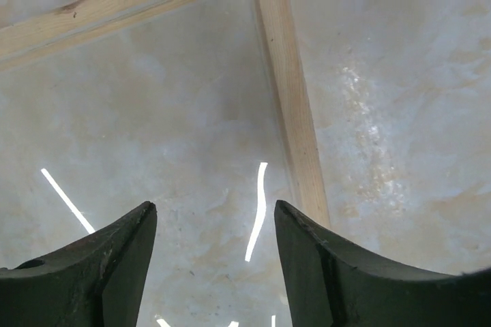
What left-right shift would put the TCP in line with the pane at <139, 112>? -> 2.1 in to the left
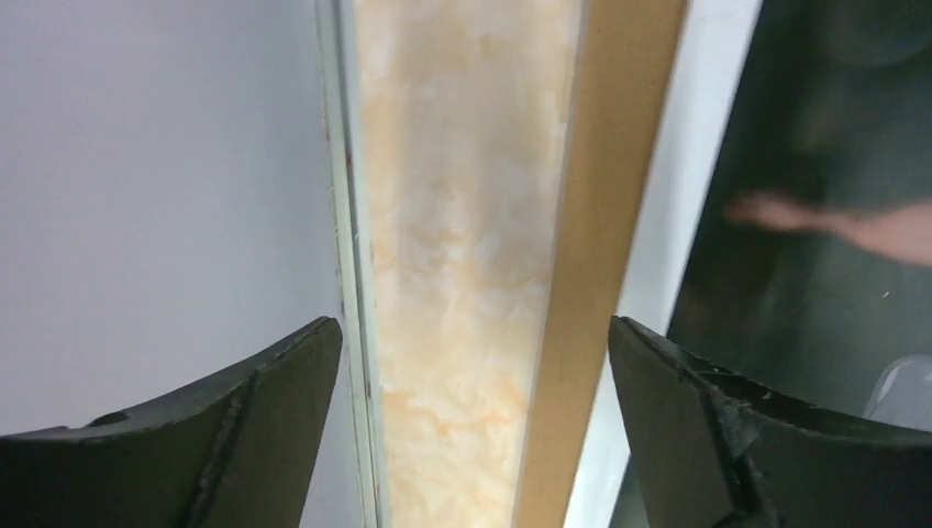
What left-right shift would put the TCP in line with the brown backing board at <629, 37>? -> 1.8 in to the right
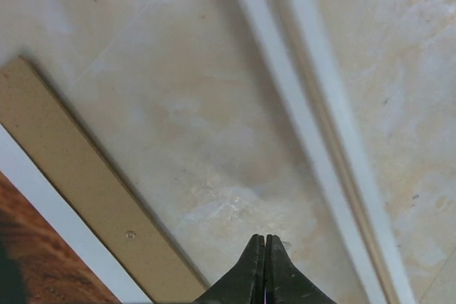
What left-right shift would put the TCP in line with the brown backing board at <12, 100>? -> 4.2 in to the left
